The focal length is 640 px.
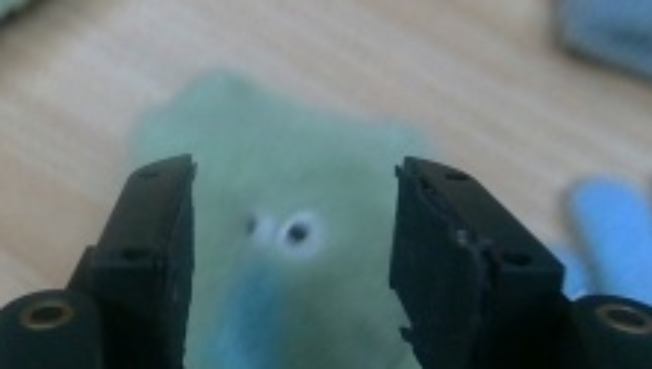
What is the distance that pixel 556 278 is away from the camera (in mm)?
76

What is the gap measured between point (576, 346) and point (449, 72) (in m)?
0.124

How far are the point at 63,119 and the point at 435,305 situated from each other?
11.7 centimetres

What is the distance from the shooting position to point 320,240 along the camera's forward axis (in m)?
0.137

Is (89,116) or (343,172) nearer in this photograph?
(343,172)

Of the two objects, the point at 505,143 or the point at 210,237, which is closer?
the point at 210,237

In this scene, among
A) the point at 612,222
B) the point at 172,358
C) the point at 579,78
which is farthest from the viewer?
the point at 579,78

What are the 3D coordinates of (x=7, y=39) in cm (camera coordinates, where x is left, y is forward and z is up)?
(9.0, 17.0, 4.1)

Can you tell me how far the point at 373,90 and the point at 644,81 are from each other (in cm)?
7.6

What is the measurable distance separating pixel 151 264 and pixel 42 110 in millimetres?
111

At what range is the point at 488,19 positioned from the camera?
19.4 centimetres

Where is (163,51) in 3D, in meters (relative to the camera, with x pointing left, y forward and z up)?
(0.046, 0.175, 0.037)

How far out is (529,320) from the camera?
77 millimetres

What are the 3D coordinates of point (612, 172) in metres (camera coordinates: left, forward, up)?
(-0.073, 0.179, 0.003)

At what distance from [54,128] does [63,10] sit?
38 millimetres

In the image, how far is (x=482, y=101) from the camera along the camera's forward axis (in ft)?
0.598

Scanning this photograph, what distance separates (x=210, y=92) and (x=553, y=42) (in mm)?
103

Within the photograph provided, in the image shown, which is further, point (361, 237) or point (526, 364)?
point (361, 237)

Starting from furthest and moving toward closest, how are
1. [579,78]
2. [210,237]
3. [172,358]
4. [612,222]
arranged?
[579,78] → [612,222] → [210,237] → [172,358]

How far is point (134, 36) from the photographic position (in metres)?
0.176

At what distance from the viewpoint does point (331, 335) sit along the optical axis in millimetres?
129

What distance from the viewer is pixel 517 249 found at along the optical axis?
7.8cm

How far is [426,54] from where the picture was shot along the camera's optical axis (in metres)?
0.186
